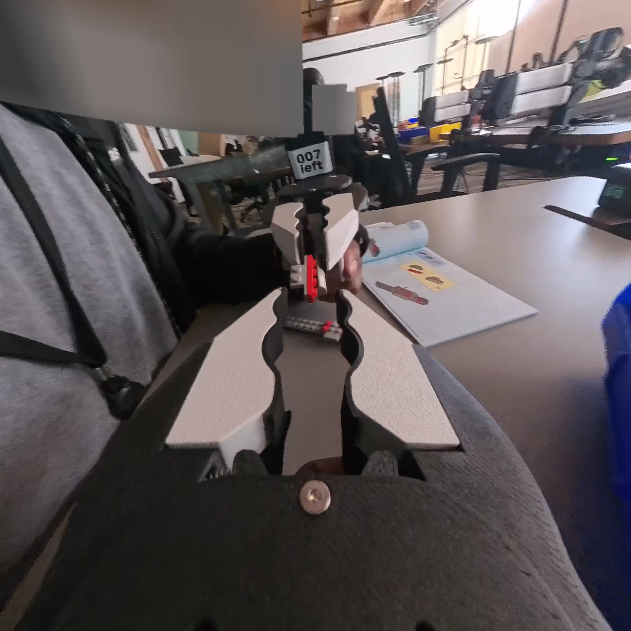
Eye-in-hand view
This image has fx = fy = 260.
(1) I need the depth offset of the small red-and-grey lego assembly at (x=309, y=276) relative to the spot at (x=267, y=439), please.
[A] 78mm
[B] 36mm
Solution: A
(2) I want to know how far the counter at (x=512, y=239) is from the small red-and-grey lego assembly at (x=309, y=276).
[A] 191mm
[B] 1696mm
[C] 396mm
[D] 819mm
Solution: C
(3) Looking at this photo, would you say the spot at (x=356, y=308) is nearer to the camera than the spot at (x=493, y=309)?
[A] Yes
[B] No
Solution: A
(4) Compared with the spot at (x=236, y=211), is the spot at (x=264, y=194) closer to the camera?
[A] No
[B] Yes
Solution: B
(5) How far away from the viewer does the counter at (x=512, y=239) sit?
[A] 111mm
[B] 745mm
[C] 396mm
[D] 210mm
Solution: C
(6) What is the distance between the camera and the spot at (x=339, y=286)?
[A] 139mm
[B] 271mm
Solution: B
